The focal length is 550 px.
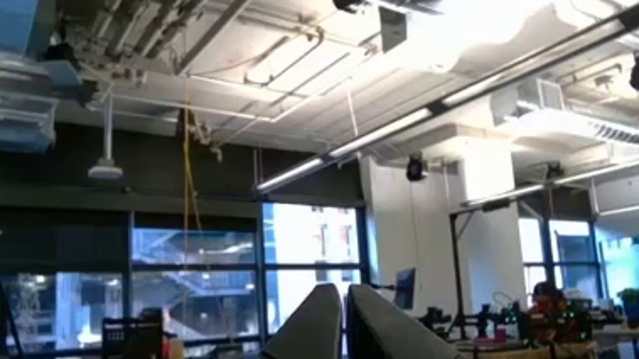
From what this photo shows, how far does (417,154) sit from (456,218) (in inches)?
30.74

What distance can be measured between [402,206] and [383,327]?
5.643 metres

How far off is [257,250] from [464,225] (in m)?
2.154

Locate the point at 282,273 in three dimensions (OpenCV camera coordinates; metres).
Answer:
(-0.367, 0.934, 5.357)

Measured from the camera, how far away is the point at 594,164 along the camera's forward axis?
5.596m

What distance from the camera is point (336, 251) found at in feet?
18.293

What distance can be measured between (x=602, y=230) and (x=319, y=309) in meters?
6.151

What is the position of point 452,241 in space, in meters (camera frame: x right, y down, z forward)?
(1.375, 0.649, 5.680)

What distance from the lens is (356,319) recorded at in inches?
3.50

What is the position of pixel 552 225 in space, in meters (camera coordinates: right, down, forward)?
(2.348, 0.465, 5.576)

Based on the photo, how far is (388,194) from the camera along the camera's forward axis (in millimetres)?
5661

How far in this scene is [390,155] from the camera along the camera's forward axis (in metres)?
5.776

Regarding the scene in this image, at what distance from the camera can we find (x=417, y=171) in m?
5.753

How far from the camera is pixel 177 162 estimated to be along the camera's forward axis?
5.191m

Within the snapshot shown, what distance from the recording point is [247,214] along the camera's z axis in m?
5.372

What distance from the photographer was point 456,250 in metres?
5.659
